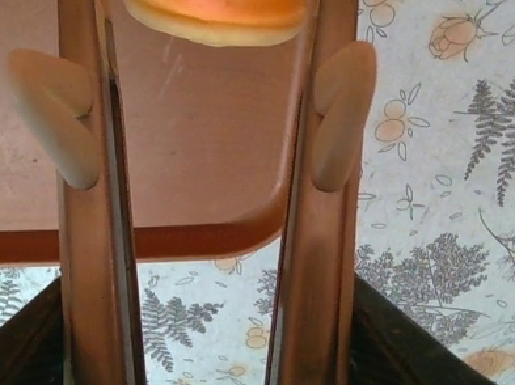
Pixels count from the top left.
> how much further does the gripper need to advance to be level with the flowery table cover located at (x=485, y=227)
It's 12.6 centimetres.
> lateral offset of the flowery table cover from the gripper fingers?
Best guess: 13.8 centimetres right.
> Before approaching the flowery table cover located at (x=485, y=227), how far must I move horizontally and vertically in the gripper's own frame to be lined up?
It's 13.8 centimetres right and 8.2 centimetres down in the gripper's frame.
